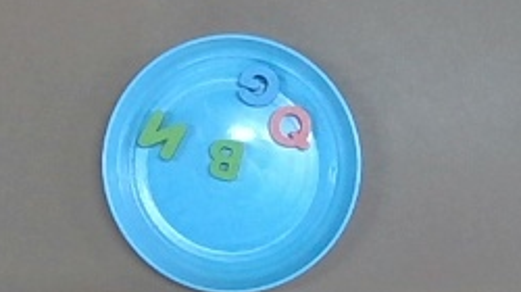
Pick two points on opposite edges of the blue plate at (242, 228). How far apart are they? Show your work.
True span ~ 19.9 cm
Edge pixels: (103, 164), (361, 164)
Span in pixels = 361 - 103 = 258 px
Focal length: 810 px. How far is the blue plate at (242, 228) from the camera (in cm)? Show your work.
Depth = focal length * true span / span in pixels = 810 * 19.9 / 258 = 62.5 cm
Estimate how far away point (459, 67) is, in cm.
63.7
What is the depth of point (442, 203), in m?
0.644
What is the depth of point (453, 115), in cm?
63.9
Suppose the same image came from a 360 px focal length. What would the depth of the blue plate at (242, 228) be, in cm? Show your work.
Depth = focal length * true span / span in pixels = 360 * 19.9 / 258 = 27.8 cm
